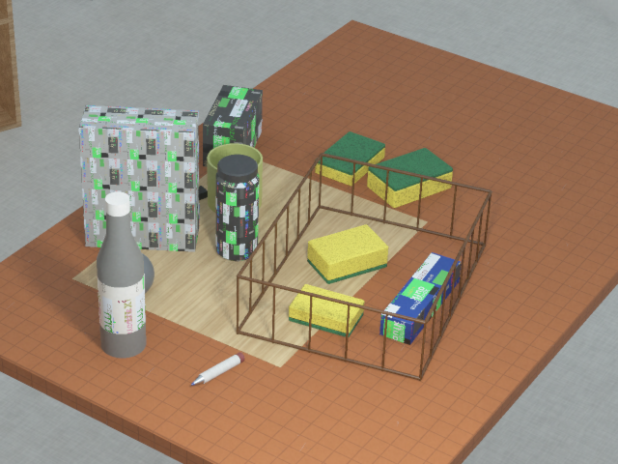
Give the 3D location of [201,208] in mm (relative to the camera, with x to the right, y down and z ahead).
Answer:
(-161, -35, 2394)

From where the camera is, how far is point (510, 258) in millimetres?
2315

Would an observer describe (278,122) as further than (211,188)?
Yes

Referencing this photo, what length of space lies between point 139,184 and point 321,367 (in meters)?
0.378

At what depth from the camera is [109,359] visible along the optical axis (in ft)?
6.887

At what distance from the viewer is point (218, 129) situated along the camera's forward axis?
244.3 cm

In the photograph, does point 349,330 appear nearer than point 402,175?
Yes

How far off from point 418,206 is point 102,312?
0.522 meters

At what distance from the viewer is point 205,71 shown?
4.666 meters

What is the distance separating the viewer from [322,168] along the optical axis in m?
2.363

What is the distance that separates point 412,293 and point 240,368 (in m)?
0.263

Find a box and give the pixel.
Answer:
(419, 298)

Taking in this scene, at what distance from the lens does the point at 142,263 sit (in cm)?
204.3

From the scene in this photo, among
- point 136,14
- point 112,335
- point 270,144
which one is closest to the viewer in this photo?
point 112,335

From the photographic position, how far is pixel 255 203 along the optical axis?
2.239 meters

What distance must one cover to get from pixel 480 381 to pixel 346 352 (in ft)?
0.586

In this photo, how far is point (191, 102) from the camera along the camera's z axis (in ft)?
14.809

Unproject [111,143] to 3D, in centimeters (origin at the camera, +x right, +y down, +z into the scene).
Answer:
(-27.1, -12.1, 220.1)
